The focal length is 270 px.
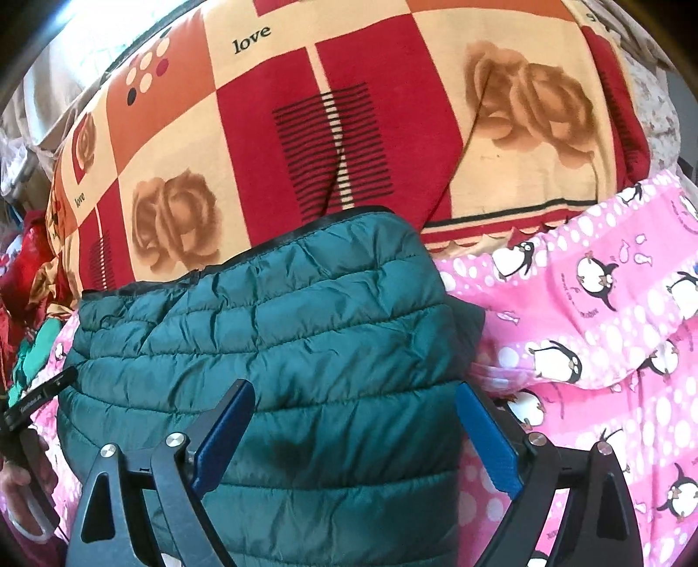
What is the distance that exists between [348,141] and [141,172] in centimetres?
32.5

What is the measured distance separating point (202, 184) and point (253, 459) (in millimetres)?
319

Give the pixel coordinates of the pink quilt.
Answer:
(589, 327)

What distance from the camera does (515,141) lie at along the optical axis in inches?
8.45

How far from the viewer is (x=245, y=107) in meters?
0.235

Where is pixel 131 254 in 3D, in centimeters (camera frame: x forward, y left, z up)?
(34.1, 37.5, 9.4)

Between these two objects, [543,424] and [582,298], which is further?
[582,298]

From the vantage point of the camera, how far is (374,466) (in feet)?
0.382

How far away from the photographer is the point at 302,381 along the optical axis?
0.465ft

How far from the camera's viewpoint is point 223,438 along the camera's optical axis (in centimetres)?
7.9

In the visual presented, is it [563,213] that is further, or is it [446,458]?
[563,213]

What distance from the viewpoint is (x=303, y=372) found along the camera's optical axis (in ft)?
0.472

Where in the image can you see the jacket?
(270, 349)

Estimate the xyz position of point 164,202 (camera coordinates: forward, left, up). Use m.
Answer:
(0.296, 0.268, 0.153)

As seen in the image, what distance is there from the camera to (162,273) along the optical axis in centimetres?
33.8

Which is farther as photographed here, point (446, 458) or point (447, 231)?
point (447, 231)

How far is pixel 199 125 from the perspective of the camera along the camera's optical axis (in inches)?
9.73

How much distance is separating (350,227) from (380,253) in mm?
31

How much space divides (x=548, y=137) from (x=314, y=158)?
27.4 centimetres
